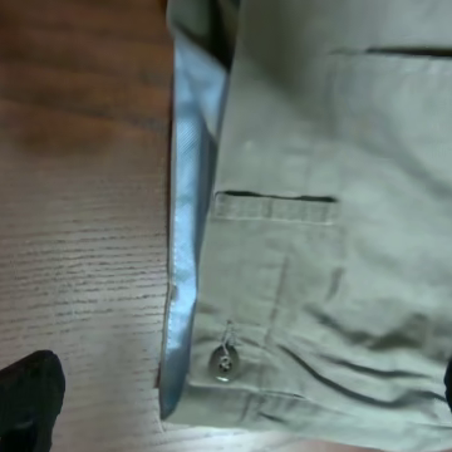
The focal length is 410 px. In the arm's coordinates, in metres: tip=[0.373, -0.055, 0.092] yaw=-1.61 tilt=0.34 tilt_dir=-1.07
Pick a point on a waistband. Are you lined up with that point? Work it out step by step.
Waistband: pixel (188, 226)
Where the gripper would land: (190, 237)
Gap right in the picture ~ 0.000 m
Gap up in the picture ~ 0.006 m
Picture right, in the arm's axes = (cos(yaw), sin(yaw)) = (cos(-1.61), sin(-1.61)) = (-0.039, -0.999)
Picture up, in the arm's axes = (-sin(yaw), cos(yaw)) = (0.999, -0.039)
Move = gap right * picture right + gap up * picture up = 0.000 * (-0.039, -0.999) + 0.006 * (0.999, -0.039) = (0.006, 0.000) m
New position = tip + move = (0.373, -0.055) + (0.006, 0.000) = (0.379, -0.055) m
Length of the move = sqrt(0.006**2 + 0.000**2) = 0.006 m
Lined up (within 0.02 m)? 0.006 < 0.02, so yes
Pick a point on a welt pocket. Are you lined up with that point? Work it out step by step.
Welt pocket: pixel (278, 202)
Where the gripper would land: (190, 237)
Gap right in the picture ~ 0.043 m
Gap up in the picture ~ 0.015 m
Picture right, in the arm's axes = (cos(yaw), sin(yaw)) = (cos(-1.61), sin(-1.61)) = (-0.039, -0.999)
Picture up, in the arm's axes = (-sin(yaw), cos(yaw)) = (0.999, -0.039)
Move = gap right * picture right + gap up * picture up = 0.043 * (-0.039, -0.999) + 0.015 * (0.999, -0.039) = (0.013, -0.044) m
New position = tip + move = (0.373, -0.055) + (0.013, -0.044) = (0.386, -0.099) m
Length of the move = sqrt(0.013**2 + (-0.044)**2) = 0.046 m
Lined up (within 0.02 m)? 0.046 >= 0.02, so no
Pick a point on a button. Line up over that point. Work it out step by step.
Button: pixel (222, 365)
Where the gripper would land: (190, 237)
Gap right in the picture ~ 0.015 m
Gap up in the picture ~ -0.074 m
Picture right, in the arm's axes = (cos(yaw), sin(yaw)) = (cos(-1.61), sin(-1.61)) = (-0.039, -0.999)
Picture up, in the arm's axes = (-sin(yaw), cos(yaw)) = (0.999, -0.039)
Move = gap right * picture right + gap up * picture up = 0.015 * (-0.039, -0.999) + (-0.074) * (0.999, -0.039) = (-0.075, -0.012) m
New position = tip + move = (0.373, -0.055) + (-0.075, -0.012) = (0.298, -0.067) m
Length of the move = sqrt((-0.075)**2 + (-0.012)**2) = 0.076 m
Lined up already (within 0.02 m)? 0.076 >= 0.02, so no
